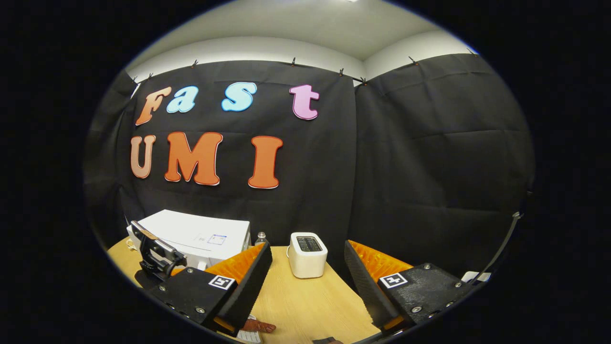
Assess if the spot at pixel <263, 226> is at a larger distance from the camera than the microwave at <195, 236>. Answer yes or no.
yes
